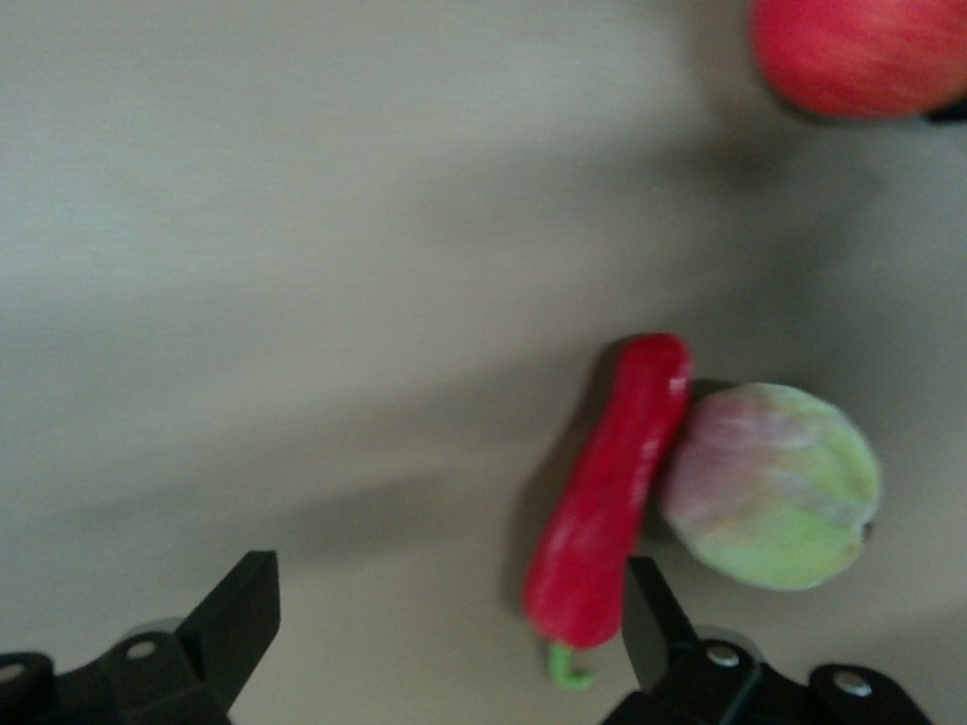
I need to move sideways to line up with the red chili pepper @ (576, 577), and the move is 5 cm to the right.
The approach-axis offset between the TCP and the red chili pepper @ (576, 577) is 7 cm.
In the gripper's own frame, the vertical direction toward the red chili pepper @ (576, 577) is down.
